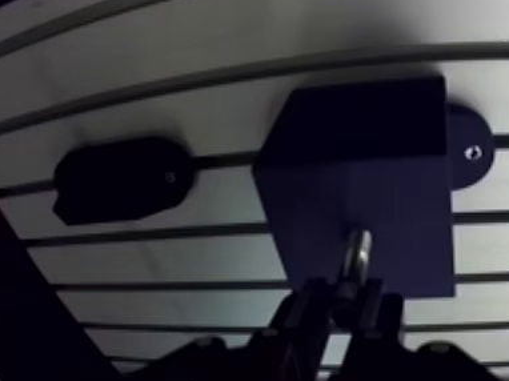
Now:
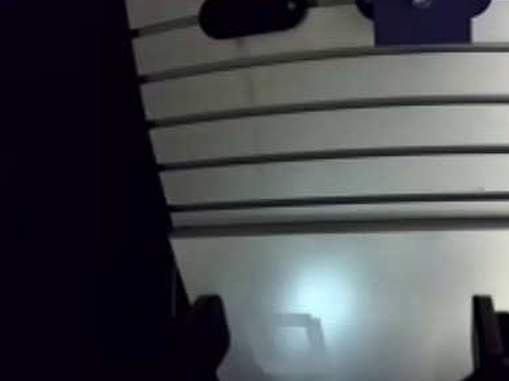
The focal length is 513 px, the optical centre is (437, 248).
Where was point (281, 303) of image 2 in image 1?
out of view
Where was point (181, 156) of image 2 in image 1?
[101, 319]
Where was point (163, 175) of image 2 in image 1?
[89, 332]
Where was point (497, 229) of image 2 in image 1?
out of view
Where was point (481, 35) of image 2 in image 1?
[475, 202]
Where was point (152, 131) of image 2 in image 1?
[59, 294]
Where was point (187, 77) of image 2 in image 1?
[74, 246]
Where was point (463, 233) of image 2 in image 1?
out of view
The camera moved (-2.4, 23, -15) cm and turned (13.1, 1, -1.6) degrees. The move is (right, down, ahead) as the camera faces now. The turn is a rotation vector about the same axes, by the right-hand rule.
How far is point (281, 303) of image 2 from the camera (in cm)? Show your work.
Match in image 1: out of view, so can't triangulate
Estimated depth ≈ 56.7 cm
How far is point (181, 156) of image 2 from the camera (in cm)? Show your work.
Match in image 1: (101, 319)
Lens distortion: too large to triangulate
Estimated depth ≈ 48.6 cm
